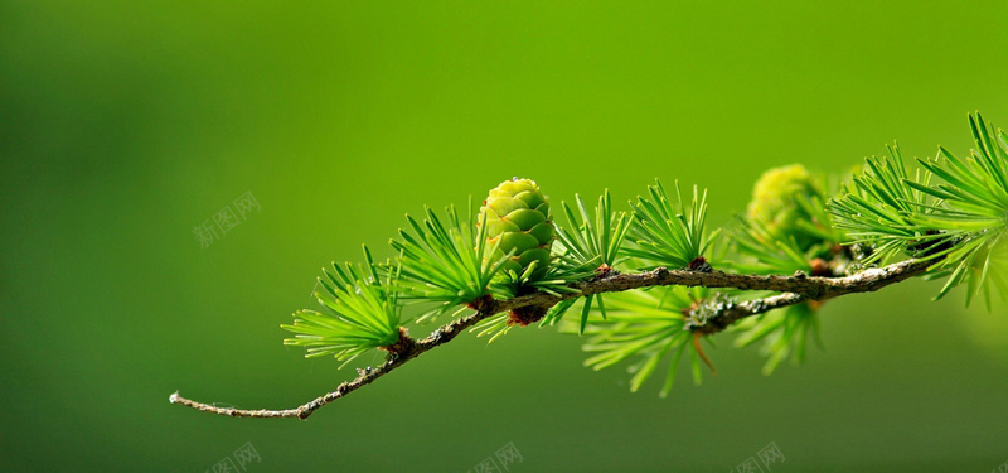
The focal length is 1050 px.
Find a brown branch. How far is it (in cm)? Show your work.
Pixel: (648, 279)
Endpoints: (169, 399), (925, 266)
Size in the image = √((925 − 169)² + (399 − 266)²) = 768 px
Real size ≈ 18.3 cm
Depth = focal length × real size ÷ size in the image = 1050 × 18.3 ÷ 768 = 25.0 cm
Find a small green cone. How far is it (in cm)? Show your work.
Pixel: (519, 225)
Endpoints: (508, 181), (533, 279)
Size in the image = √((533 − 508)² + (279 − 181)²) = 101 px
Real size ≈ 2.4 cm
Depth = focal length × real size ÷ size in the image = 1050 × 2.4 ÷ 101 = 25.0 cm
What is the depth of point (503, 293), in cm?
24.4
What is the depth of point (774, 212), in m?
0.33
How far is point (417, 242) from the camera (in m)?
0.24
